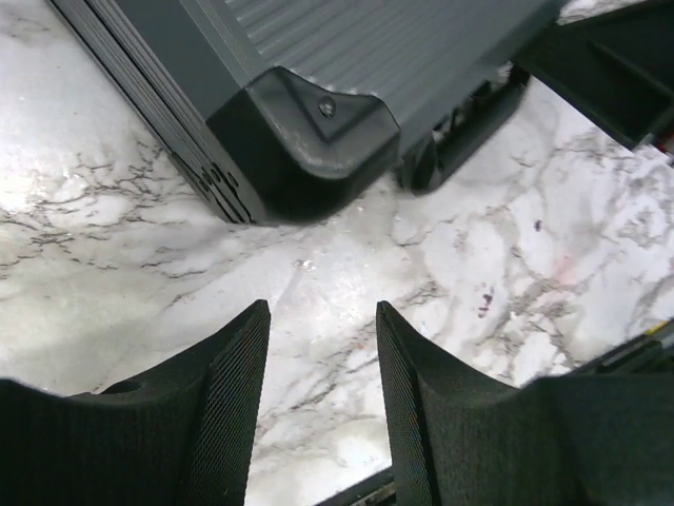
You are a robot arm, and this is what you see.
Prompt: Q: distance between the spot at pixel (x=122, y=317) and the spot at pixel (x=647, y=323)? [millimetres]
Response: 502 millimetres

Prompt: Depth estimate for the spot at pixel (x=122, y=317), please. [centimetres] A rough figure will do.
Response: 19 centimetres

